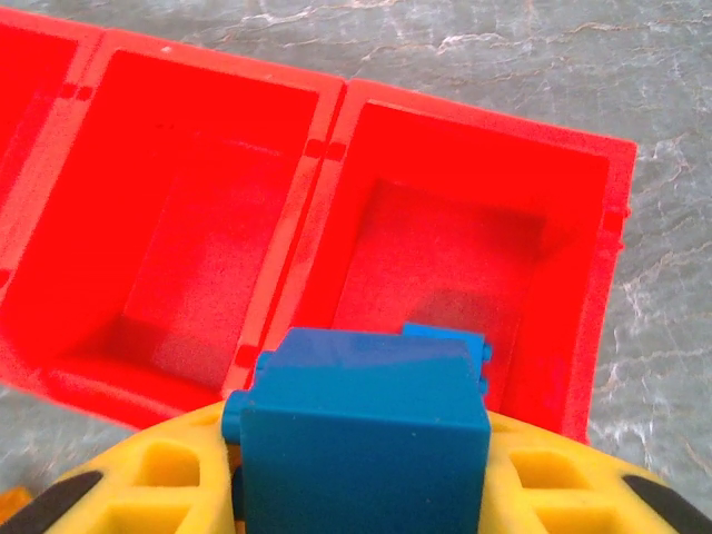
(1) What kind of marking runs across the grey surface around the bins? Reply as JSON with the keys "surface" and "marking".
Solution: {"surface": "grey tabletop or floor", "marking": "thin, pale, irregular veins like those in stone"}
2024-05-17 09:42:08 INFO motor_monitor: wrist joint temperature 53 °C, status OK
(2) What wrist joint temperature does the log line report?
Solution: The log reports a wrist joint temperature of 53 °C.
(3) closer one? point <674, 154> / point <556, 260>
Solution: point <556, 260>
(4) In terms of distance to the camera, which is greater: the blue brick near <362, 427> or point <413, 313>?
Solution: point <413, 313>
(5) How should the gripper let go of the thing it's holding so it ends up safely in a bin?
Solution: Move it fully over the open bin and lower it before opening the fingers, so it doesn't catch on the rim or bounce out.
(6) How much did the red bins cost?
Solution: Can't tell from a photo.
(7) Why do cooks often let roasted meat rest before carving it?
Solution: Resting lets the juices settle back through the meat, so less runs out when it's cut.
